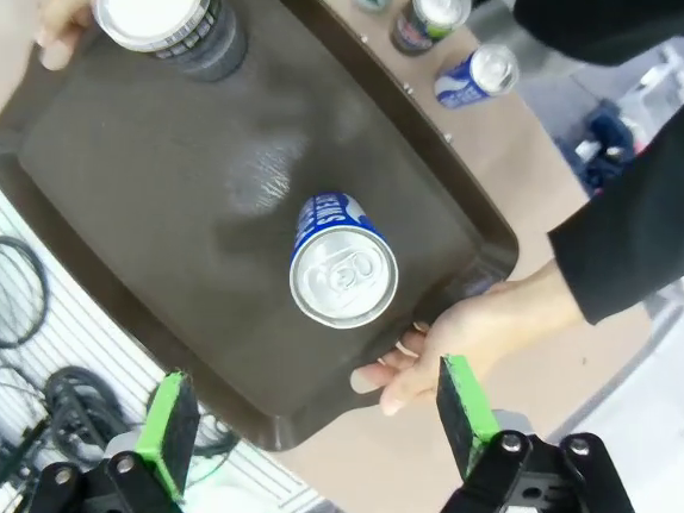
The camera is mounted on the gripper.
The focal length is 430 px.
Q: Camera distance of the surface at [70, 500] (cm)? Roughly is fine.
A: 8 centimetres
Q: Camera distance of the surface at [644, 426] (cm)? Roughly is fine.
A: 135 centimetres
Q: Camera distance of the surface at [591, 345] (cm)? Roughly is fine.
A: 60 centimetres
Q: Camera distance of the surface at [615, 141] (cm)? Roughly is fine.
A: 121 centimetres
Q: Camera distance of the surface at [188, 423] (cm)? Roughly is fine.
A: 13 centimetres
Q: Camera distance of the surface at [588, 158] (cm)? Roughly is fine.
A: 132 centimetres
